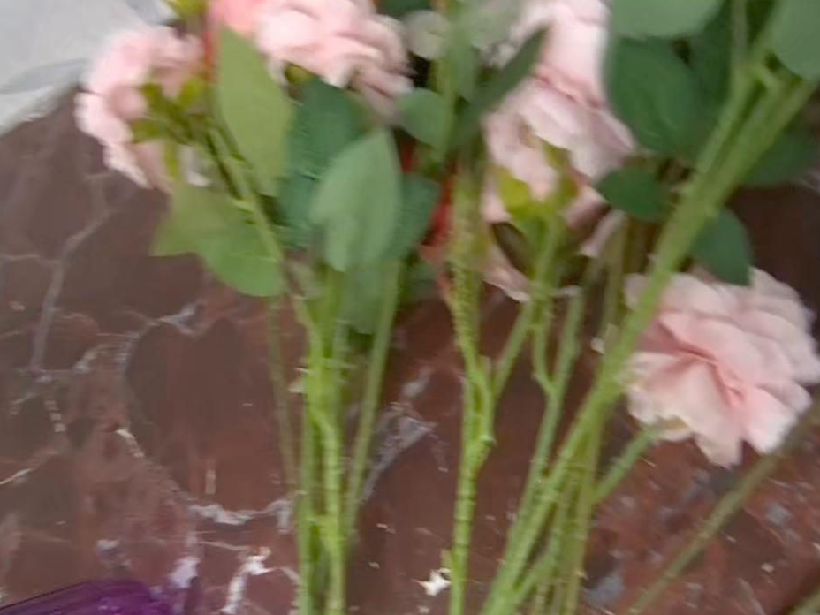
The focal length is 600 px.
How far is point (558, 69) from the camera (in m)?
0.218
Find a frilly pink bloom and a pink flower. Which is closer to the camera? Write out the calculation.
Frilly pink bloom: pixel (725, 360), depth ≈ 20.8 cm
Pink flower: pixel (325, 33), depth ≈ 25.1 cm
Compare the depths: 20.8 < 25.1
Closer to the camera: frilly pink bloom
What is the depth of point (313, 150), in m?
0.257
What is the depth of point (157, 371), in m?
0.389
